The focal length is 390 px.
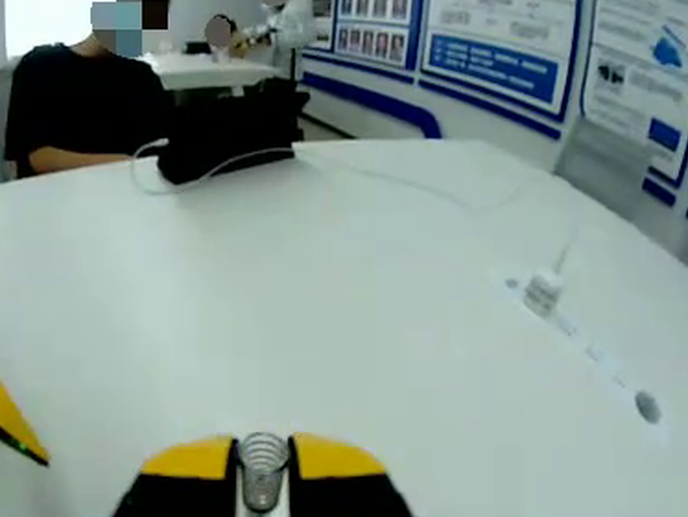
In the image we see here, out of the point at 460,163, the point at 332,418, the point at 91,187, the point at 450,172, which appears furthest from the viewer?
the point at 460,163

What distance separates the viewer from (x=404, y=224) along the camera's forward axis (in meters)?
0.49

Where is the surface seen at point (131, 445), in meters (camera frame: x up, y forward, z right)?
(-0.113, 0.184, -0.119)

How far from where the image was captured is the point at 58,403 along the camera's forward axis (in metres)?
0.19

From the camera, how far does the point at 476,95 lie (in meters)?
2.29

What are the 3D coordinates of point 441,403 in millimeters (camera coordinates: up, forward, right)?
(-102, 258, 73)

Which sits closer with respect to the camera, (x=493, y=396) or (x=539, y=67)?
(x=493, y=396)

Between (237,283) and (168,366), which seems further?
(237,283)

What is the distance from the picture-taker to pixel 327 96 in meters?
3.75

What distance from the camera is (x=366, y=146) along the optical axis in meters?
0.76

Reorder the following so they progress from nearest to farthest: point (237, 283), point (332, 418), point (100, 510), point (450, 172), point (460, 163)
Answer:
1. point (100, 510)
2. point (332, 418)
3. point (237, 283)
4. point (450, 172)
5. point (460, 163)

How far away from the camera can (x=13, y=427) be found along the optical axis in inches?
4.29

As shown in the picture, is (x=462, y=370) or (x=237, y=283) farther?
(x=237, y=283)

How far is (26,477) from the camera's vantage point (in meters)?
0.14

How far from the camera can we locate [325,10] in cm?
334.2

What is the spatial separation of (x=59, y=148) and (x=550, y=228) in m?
1.03

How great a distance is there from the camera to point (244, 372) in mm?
253

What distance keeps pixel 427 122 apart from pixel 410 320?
2700 millimetres

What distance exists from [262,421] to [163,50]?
14.576 feet

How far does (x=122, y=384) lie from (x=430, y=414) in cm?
21.0

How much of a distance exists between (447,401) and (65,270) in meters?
0.35

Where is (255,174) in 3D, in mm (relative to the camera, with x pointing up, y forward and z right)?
(126, 558, -130)

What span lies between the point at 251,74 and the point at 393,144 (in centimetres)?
143.7
